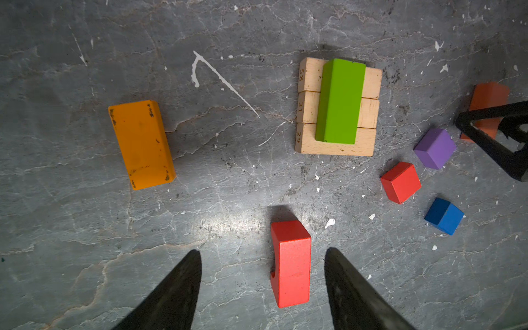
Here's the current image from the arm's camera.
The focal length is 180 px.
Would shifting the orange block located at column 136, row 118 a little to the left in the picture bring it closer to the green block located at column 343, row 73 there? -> no
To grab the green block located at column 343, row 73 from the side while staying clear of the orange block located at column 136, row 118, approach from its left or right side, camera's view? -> right
